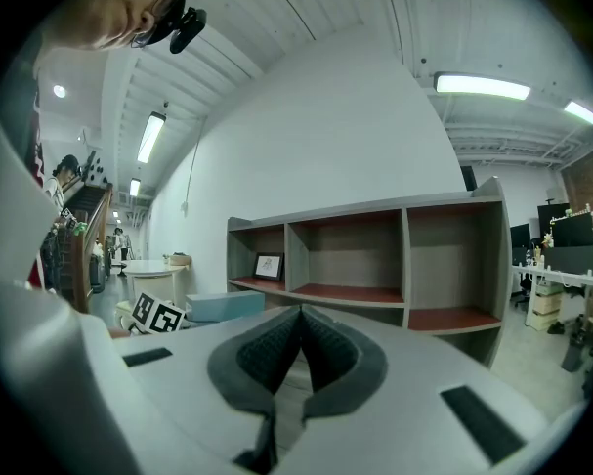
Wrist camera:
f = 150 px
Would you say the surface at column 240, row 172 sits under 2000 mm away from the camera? Yes.
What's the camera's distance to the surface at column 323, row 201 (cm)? Approximately 51.6 cm.
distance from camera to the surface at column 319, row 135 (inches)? Approximately 21.3 in.
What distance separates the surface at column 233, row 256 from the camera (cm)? Approximately 59.6 cm.
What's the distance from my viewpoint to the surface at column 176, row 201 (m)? Approximately 1.482 m.
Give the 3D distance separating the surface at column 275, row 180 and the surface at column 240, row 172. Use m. Approximately 0.300 m.
